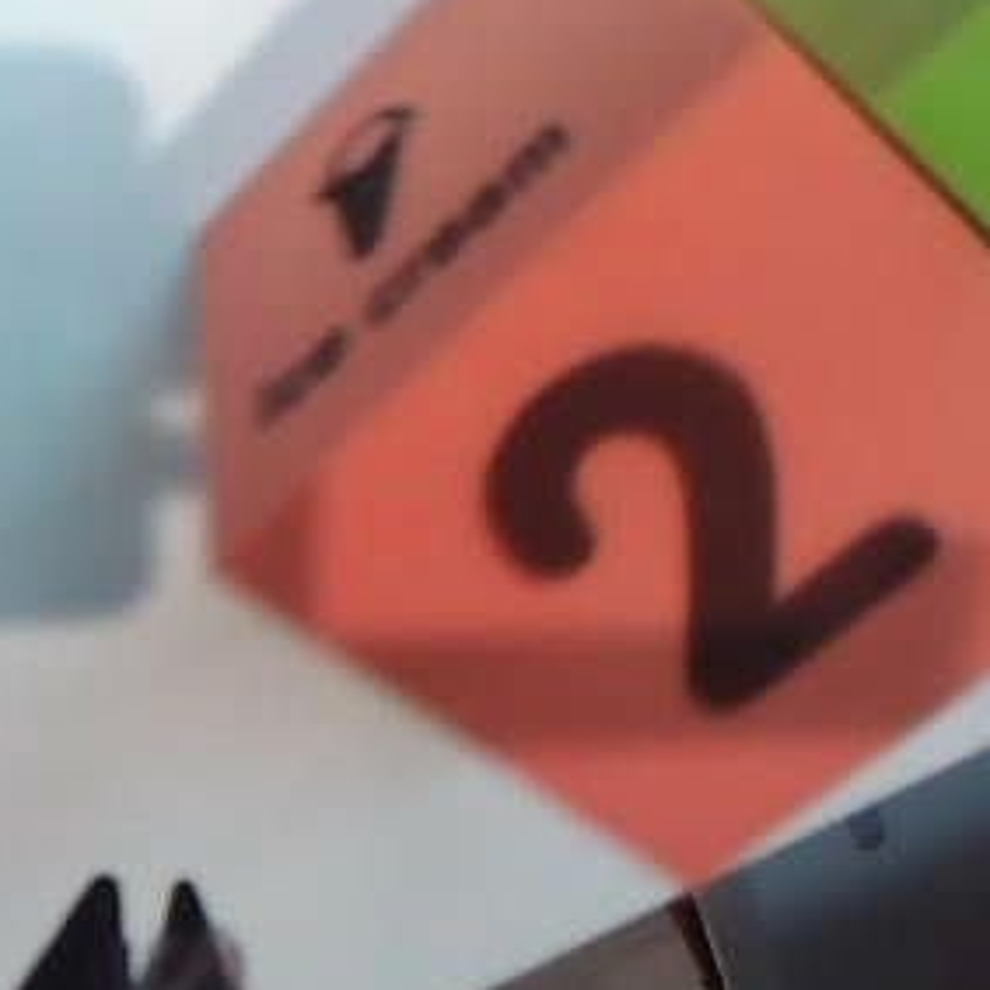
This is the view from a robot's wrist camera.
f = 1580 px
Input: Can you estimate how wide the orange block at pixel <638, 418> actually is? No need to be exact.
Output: 7 centimetres
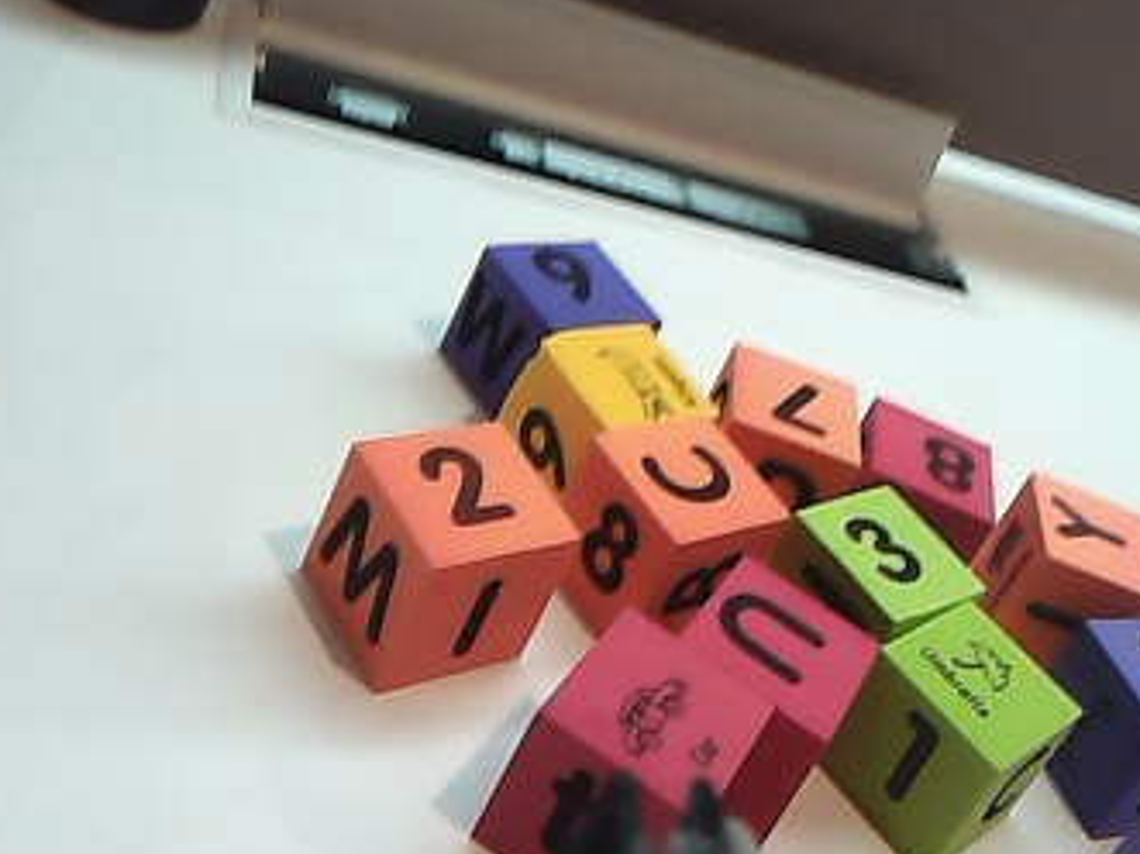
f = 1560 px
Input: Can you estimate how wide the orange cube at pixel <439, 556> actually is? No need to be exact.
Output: 8 centimetres
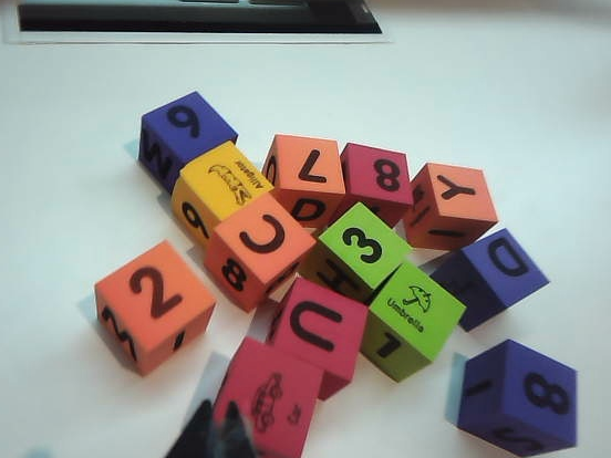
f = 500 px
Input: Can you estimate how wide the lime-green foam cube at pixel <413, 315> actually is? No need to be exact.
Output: 5 centimetres
